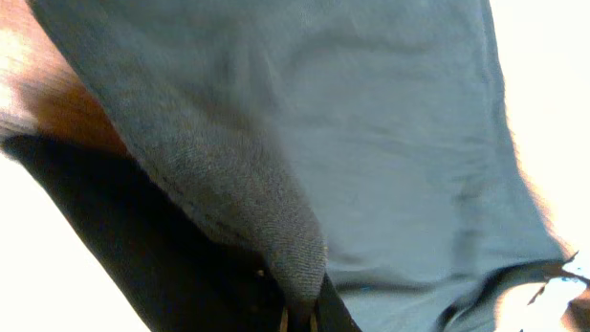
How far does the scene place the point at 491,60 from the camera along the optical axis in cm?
28.2

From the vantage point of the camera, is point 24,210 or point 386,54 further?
point 386,54

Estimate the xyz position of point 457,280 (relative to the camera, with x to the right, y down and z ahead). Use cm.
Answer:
(22.6, 15.9, 42.6)

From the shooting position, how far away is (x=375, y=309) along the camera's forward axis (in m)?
0.35

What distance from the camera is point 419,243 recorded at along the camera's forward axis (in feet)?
1.14

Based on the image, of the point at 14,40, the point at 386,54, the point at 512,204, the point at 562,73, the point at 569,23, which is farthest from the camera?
the point at 512,204

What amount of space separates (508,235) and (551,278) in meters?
0.24

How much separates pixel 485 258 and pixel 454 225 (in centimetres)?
12.4

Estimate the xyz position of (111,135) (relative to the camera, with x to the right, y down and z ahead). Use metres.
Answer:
(-0.099, -0.017, 0.168)

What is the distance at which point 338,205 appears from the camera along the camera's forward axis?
0.26 metres

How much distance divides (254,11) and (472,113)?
9.41 inches

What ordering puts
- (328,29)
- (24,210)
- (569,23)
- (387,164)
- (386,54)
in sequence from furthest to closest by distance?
(569,23) → (387,164) → (386,54) → (328,29) → (24,210)

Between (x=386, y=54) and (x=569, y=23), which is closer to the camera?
(x=386, y=54)

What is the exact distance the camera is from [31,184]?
6.33 inches

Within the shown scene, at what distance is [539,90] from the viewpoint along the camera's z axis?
0.34 meters

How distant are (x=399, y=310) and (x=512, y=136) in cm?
24.5

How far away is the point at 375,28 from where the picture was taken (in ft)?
0.72

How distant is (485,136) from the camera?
33.0 centimetres

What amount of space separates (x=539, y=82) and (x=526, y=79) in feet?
0.09

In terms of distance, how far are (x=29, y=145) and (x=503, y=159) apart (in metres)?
0.43

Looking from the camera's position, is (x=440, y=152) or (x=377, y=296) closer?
(x=440, y=152)

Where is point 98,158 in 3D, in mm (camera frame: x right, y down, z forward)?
(-107, -4, 169)

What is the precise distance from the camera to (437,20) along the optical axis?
23.8 cm
